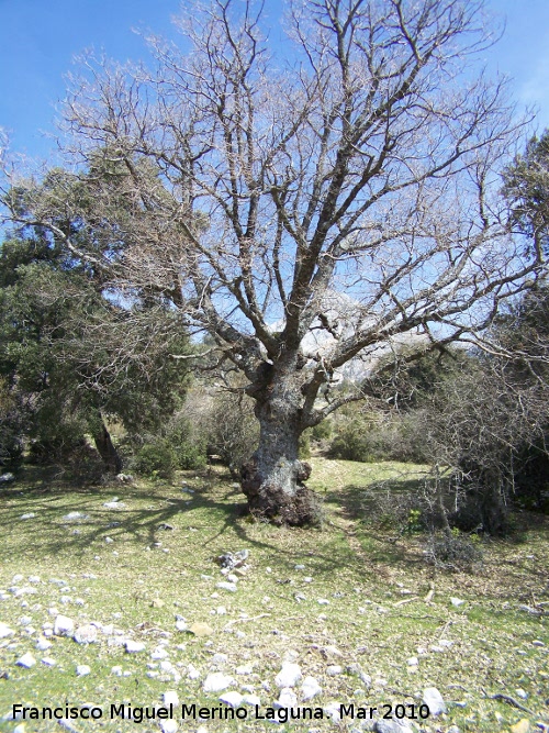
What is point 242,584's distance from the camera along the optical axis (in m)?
5.48

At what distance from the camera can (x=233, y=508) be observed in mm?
8945

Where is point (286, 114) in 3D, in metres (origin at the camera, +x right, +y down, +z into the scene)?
(0.17, -3.78, 7.37)

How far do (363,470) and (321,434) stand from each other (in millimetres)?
6147

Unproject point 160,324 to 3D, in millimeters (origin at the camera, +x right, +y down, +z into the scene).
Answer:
(-1717, -630, 7410)

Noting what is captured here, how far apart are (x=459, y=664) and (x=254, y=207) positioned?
6.71 meters

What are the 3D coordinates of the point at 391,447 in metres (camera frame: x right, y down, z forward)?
(2.23, 1.55, 9.35)

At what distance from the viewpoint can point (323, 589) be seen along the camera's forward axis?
5402mm

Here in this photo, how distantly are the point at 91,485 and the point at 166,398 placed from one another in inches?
109

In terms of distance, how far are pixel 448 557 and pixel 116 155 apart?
8.46m

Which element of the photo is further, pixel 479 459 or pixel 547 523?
pixel 547 523

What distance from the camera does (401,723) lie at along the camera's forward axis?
287cm

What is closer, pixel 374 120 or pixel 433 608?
pixel 433 608

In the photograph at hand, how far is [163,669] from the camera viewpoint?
10.8 feet

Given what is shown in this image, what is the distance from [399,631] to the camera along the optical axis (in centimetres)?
428

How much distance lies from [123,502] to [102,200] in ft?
19.5

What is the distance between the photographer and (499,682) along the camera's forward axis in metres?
3.39

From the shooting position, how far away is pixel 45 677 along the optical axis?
312cm

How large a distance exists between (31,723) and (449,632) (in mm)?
3267

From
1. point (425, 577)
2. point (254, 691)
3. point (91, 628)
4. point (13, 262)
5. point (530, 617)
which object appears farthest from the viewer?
point (13, 262)

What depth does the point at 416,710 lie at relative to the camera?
303 cm

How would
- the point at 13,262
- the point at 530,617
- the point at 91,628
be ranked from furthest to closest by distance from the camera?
the point at 13,262, the point at 530,617, the point at 91,628

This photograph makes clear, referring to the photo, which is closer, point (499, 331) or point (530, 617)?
point (530, 617)
